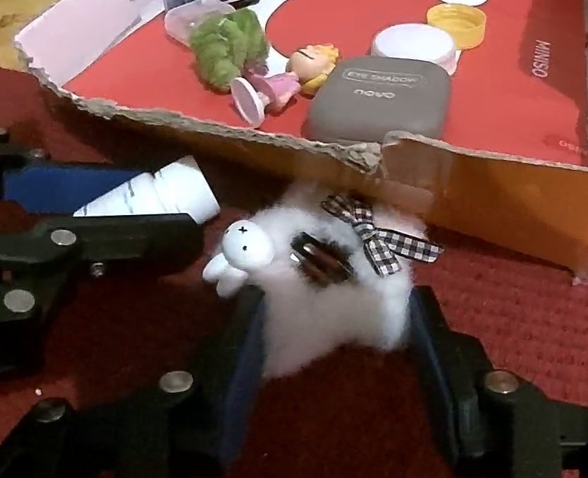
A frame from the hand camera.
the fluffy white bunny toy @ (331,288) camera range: 123 millimetres
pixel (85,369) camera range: 130 millimetres
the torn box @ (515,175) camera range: 90 millimetres
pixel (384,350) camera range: 121 millimetres
